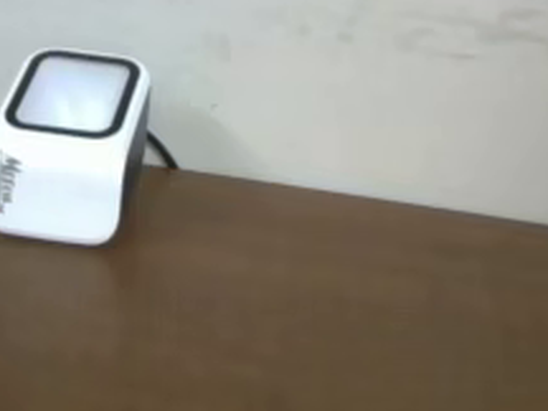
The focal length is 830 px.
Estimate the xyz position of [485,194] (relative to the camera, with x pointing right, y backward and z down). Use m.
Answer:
(0.157, -0.628, -0.008)

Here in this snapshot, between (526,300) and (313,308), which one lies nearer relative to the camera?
(313,308)

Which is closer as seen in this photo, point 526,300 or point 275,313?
point 275,313

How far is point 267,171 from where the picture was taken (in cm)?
63.8

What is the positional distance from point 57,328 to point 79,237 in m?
0.089

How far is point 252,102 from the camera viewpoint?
61.7 centimetres

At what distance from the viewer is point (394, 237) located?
1.891 ft

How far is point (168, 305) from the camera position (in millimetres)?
461

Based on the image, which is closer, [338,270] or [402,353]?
[402,353]

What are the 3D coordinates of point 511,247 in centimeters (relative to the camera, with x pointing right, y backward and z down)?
(16.4, -58.3, 3.0)

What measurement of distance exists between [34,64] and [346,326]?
27.3 cm

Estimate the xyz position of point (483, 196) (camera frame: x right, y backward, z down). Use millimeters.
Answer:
(155, -628, -6)

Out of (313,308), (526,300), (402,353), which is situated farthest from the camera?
(526,300)

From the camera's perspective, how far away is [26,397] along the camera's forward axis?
37.3 centimetres

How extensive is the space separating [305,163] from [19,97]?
21.9 centimetres

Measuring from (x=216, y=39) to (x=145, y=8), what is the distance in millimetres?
55

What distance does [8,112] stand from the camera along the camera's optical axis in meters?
0.513

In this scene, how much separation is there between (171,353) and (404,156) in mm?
277

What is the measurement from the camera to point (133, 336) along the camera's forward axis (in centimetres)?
42.8

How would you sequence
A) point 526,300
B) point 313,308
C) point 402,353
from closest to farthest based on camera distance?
1. point 402,353
2. point 313,308
3. point 526,300

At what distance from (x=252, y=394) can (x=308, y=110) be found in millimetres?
274

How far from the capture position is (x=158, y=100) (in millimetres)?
623

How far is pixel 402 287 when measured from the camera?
1.685 ft
